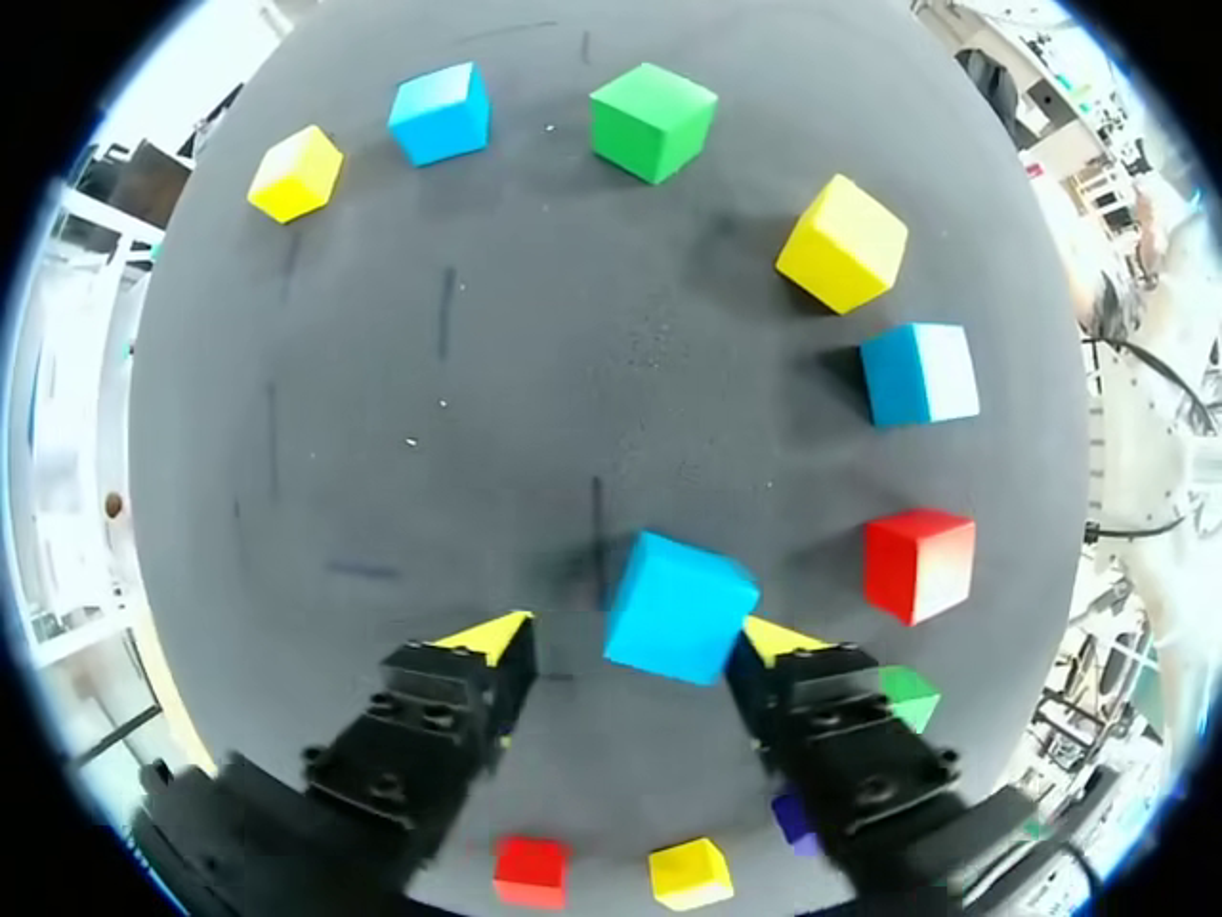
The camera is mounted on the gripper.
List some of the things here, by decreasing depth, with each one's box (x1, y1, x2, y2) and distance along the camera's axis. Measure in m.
green cube: [878, 667, 941, 734]; 0.098 m
red cube: [865, 510, 976, 627]; 0.095 m
blue cube: [861, 323, 980, 426]; 0.094 m
yellow cube: [775, 174, 909, 313]; 0.090 m
blue cube: [603, 531, 760, 686]; 0.087 m
yellow cube: [743, 615, 834, 669]; 0.086 m

